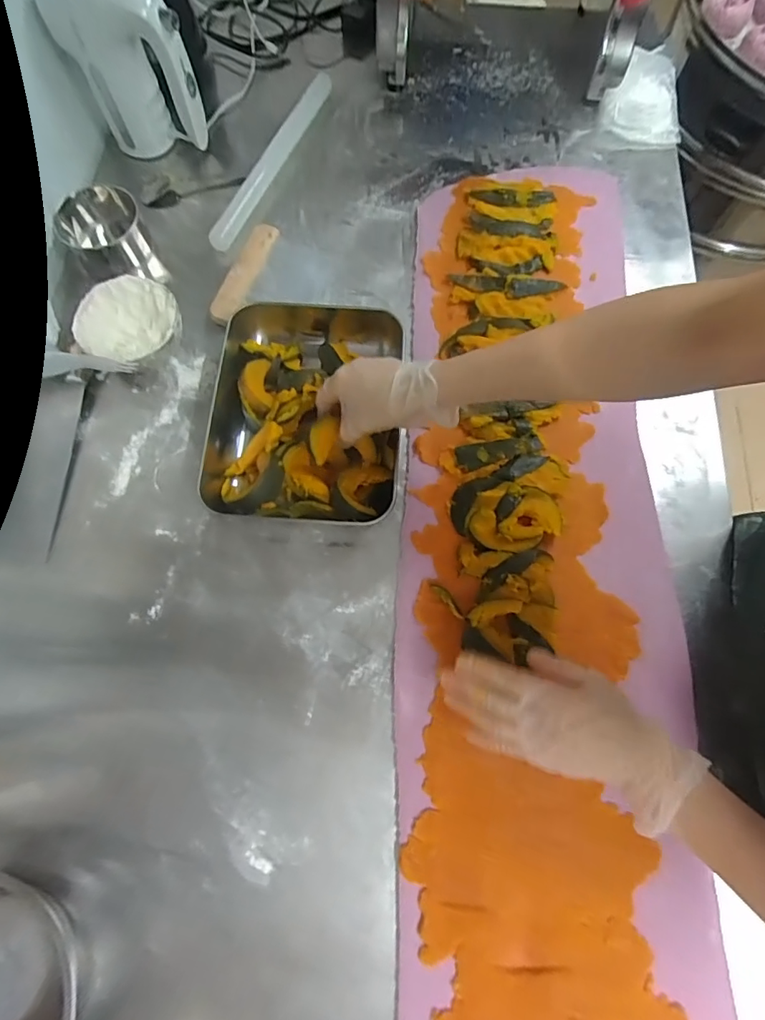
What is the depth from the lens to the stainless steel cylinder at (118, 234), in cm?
61.7
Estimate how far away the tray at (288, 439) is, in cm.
53.2
